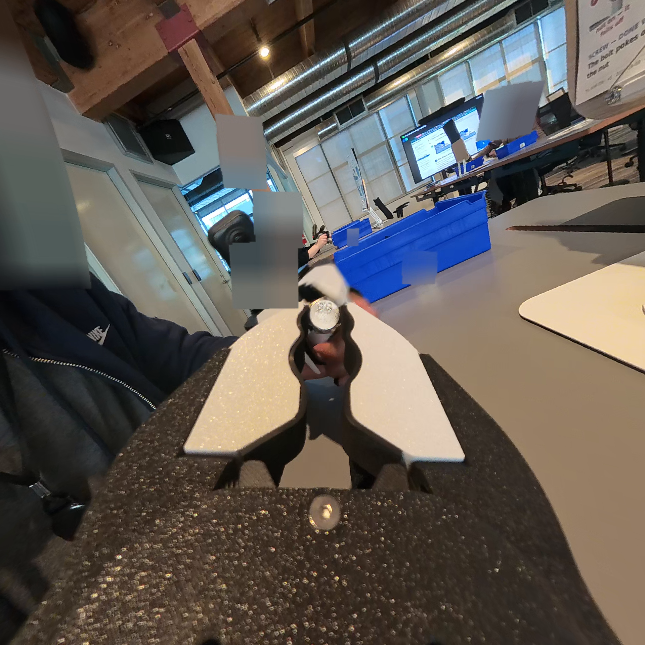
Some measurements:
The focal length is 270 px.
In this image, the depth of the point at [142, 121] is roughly 12 feet.
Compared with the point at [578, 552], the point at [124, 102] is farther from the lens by 9 feet.
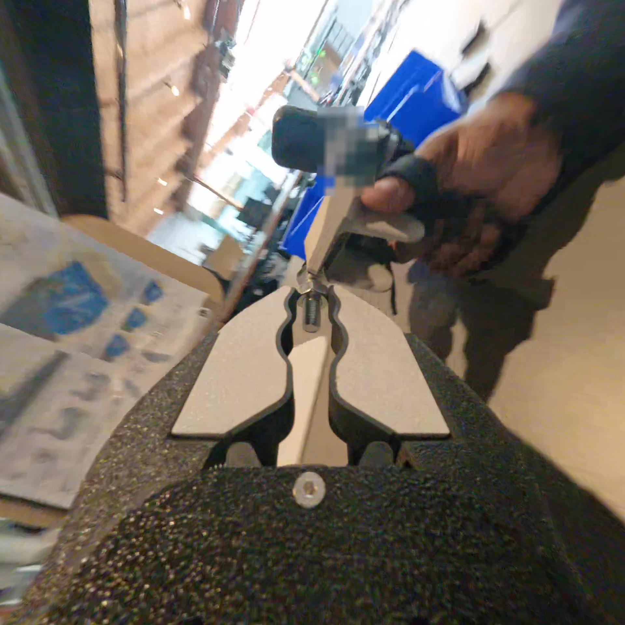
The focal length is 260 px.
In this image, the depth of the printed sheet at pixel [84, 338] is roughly 1 foot.
